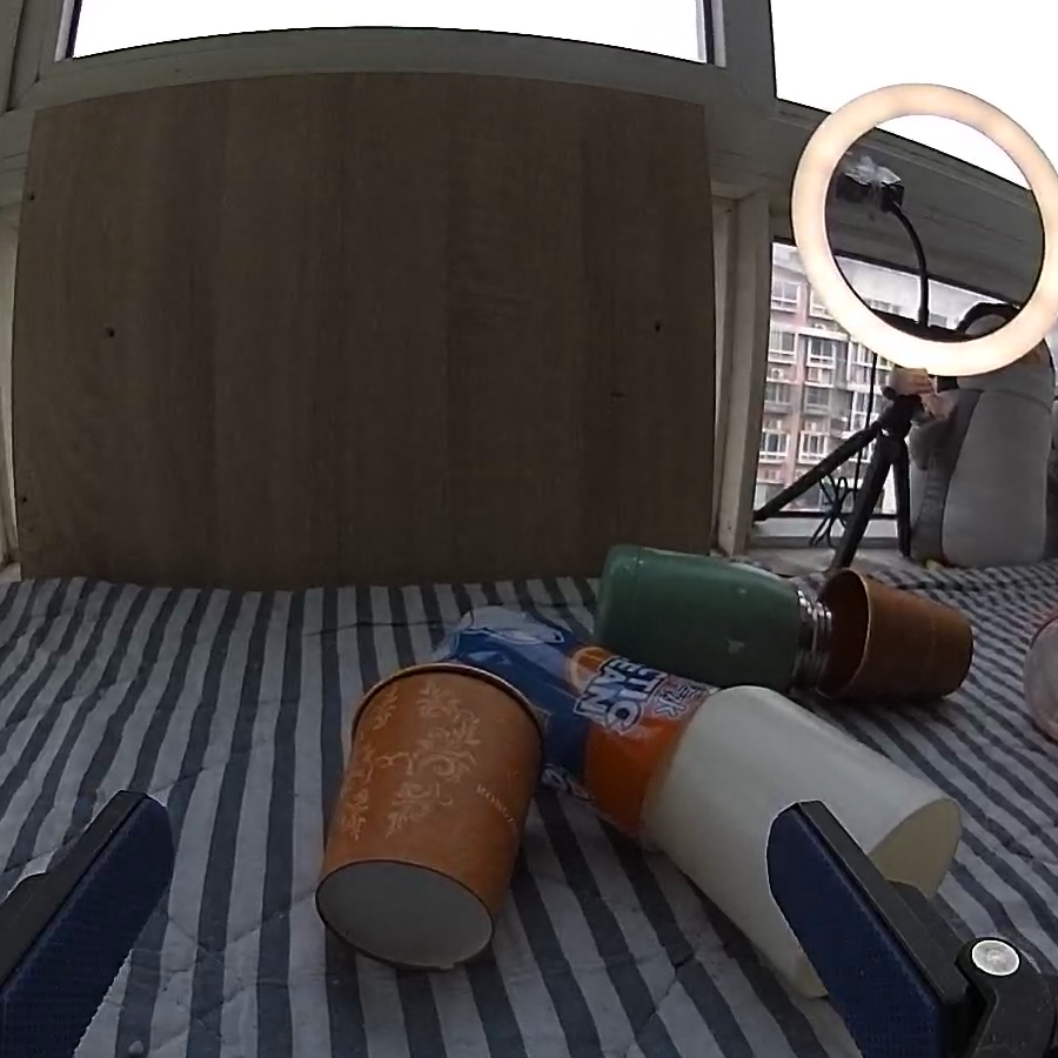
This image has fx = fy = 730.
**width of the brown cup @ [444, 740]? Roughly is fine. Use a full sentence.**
The width of the brown cup @ [444, 740] is 0.06 m.

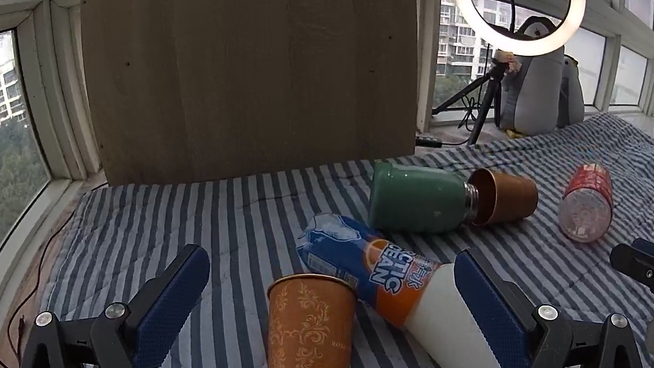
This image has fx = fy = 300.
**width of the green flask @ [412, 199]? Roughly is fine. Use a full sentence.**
The width of the green flask @ [412, 199] is 0.07 m.

